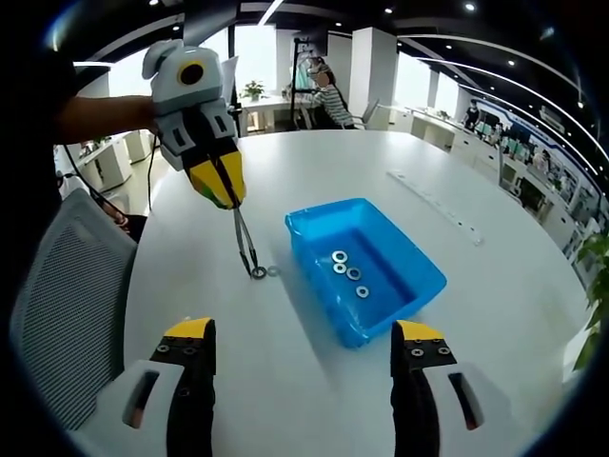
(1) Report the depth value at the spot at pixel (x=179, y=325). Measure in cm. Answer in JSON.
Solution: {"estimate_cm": 12.0}
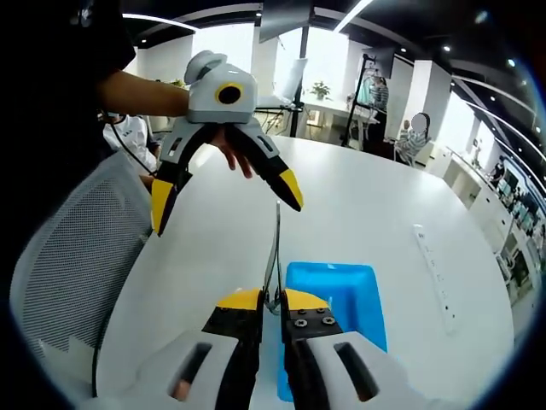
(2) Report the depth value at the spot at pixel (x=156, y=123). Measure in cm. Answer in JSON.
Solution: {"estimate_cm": 273.9}
